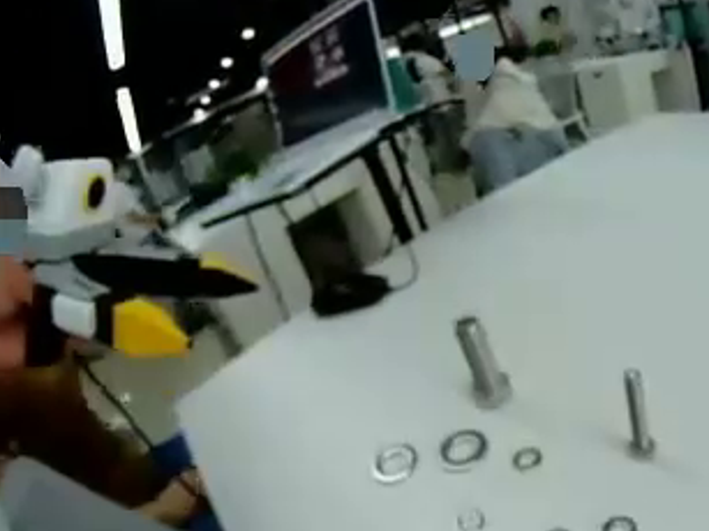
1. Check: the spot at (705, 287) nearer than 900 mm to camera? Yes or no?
Yes.
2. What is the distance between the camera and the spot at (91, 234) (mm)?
332 mm.
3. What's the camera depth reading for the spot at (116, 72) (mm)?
4394 mm.
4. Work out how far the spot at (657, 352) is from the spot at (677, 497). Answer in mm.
136 mm.
